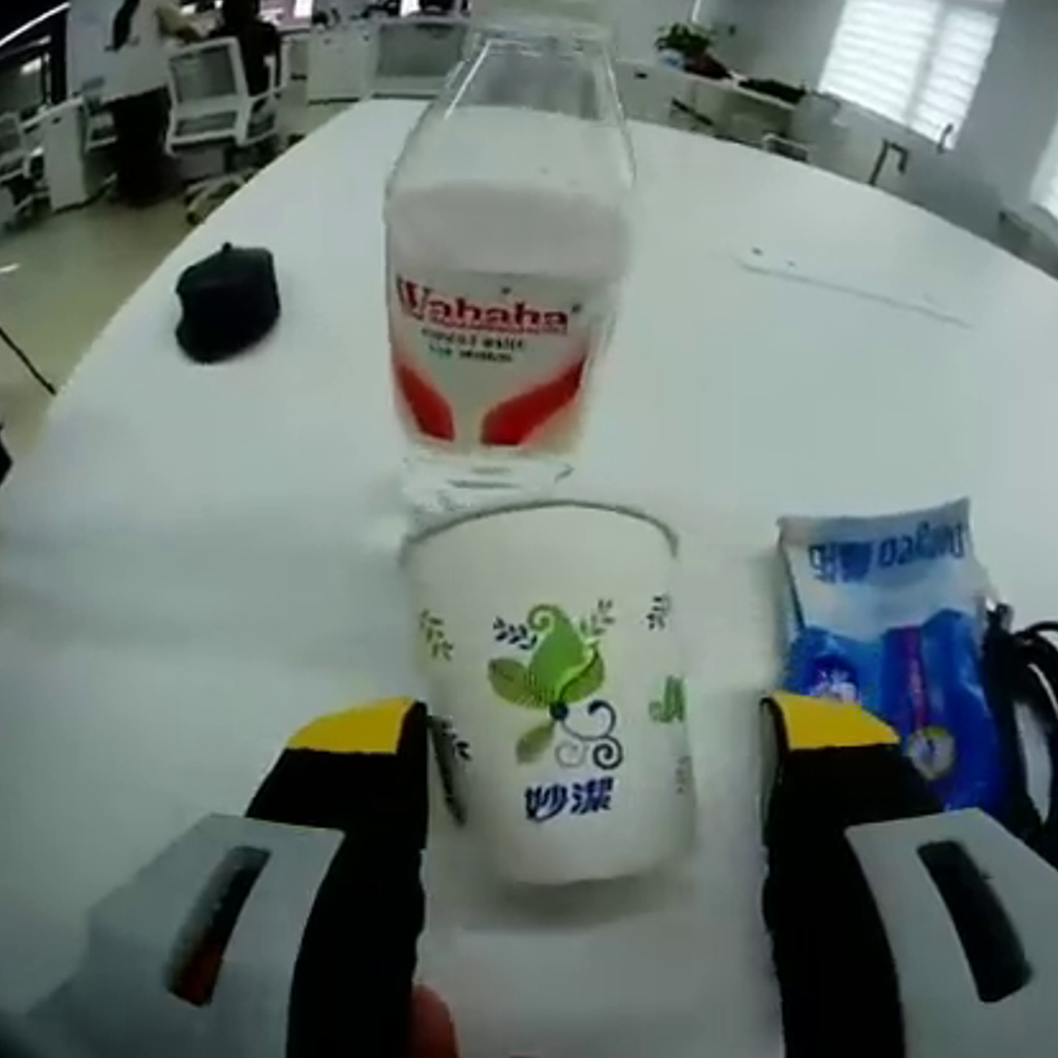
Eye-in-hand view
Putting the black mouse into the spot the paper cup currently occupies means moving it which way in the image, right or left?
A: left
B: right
B
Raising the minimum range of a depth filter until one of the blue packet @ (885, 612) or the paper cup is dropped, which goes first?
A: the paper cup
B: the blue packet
A
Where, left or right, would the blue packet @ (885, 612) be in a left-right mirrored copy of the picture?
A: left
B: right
A
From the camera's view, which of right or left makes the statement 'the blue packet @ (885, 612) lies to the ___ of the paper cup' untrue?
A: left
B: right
A
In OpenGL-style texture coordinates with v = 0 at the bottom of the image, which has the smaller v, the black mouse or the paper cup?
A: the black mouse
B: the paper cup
B
